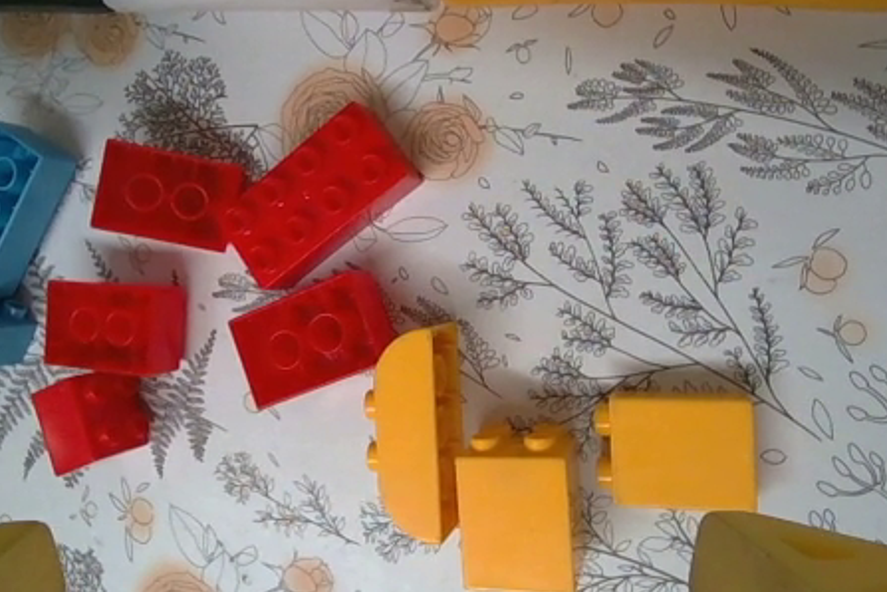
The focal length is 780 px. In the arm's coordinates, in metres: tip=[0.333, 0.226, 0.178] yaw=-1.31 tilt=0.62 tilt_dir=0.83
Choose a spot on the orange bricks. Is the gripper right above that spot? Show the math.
Orange bricks: at (510, 467)
Going straight down, the gripper lands at: (555, 400)
Gap right in the image ≈ -0.009 m
Gap up in the image ≈ -0.015 m
Image right, in the arm's axes = (cos(yaw), sin(yaw)) = (cos(-1.31), sin(-1.31)) = (0.258, -0.966)
Image up, in the arm's axes = (-sin(yaw), cos(yaw)) = (0.966, 0.258)
Move = gap right × image right + gap up × image up = -0.009 × (0.258, -0.966) + (-0.015) × (0.966, 0.258) = (-0.017, 0.005) m
Target = tip + move = (0.333, 0.226) + (-0.017, 0.005) = (0.316, 0.231) m
Length of the move = √((-0.017)² + 0.005²) = 0.018 m
Lined up (within 0.02 m)? 0.018 < 0.02, so yes
